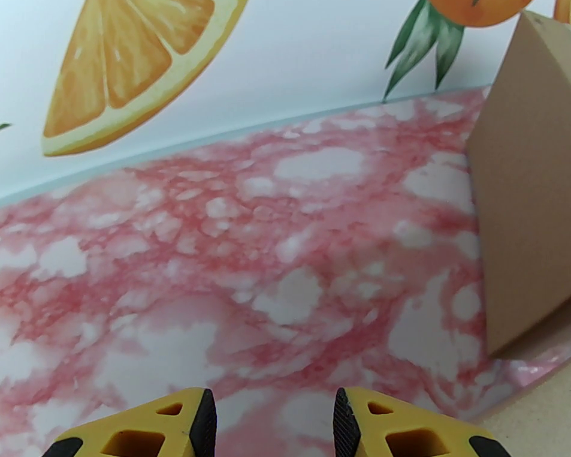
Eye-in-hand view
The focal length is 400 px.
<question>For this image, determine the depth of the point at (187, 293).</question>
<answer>0.289 m</answer>
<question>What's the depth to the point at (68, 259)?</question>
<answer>0.298 m</answer>
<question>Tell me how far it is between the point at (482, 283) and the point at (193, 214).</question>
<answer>0.246 m</answer>
